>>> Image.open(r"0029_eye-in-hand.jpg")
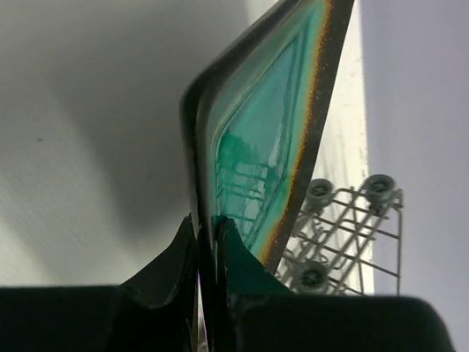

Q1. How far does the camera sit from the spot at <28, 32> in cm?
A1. 16.8

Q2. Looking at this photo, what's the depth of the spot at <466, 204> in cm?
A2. 50.1

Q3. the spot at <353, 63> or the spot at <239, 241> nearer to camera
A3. spot at <239, 241>

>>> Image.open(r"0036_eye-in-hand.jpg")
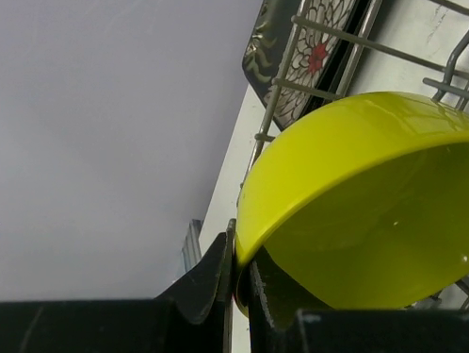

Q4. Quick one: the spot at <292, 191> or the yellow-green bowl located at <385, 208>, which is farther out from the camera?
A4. yellow-green bowl located at <385, 208>

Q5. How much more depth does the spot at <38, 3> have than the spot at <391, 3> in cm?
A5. 21.4

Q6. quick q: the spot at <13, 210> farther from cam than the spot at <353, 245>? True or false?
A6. True

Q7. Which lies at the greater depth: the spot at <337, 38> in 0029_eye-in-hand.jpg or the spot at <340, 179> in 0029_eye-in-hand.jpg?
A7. spot at <340, 179> in 0029_eye-in-hand.jpg

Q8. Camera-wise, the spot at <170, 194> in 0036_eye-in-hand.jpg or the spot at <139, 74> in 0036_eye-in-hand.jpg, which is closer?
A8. spot at <139, 74> in 0036_eye-in-hand.jpg

